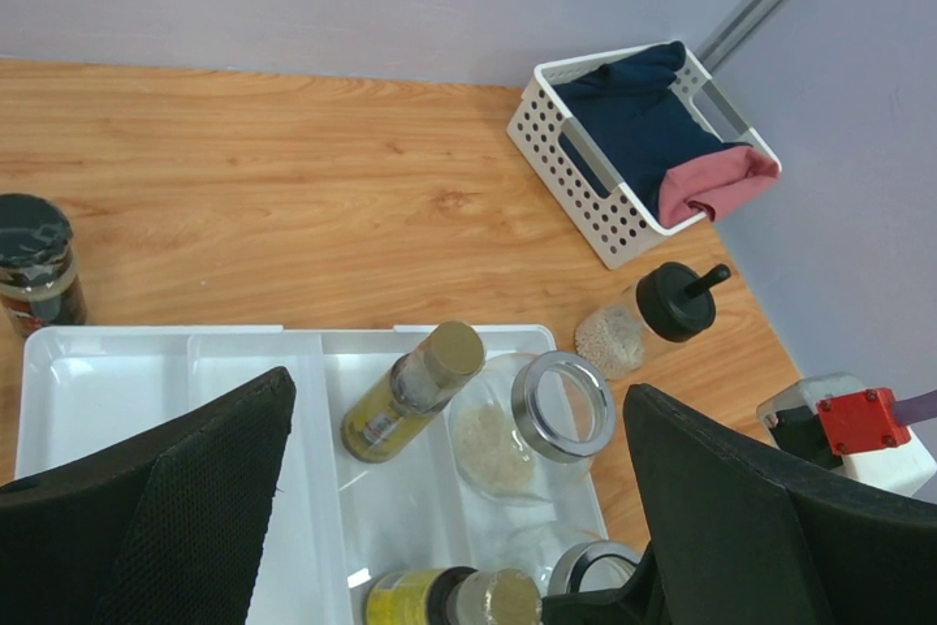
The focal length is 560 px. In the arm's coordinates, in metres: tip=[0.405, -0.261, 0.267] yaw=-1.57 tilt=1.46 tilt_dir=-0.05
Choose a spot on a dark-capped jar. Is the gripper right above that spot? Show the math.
Dark-capped jar: at (18, 262)
Spot straight below the gripper: (299, 548)
Gap right in the image ≈ -0.159 m
Gap up in the image ≈ 0.085 m
Image right, in the arm's axes = (cos(yaw), sin(yaw)) = (cos(-1.57), sin(-1.57)) = (0.001, -1.000)
Image up, in the arm's axes = (-sin(yaw), cos(yaw)) = (1.000, 0.001)
Move = gap right · image right + gap up · image up = -0.159 · (0.001, -1.000) + 0.085 · (1.000, 0.001) = (0.085, 0.159) m
Goal = tip + move = (0.405, -0.261) + (0.085, 0.159) = (0.490, -0.102) m
Distance to move = √(0.085² + 0.159²) = 0.180 m
Lined up (within 0.02 m)? 0.180 ≥ 0.02, so no
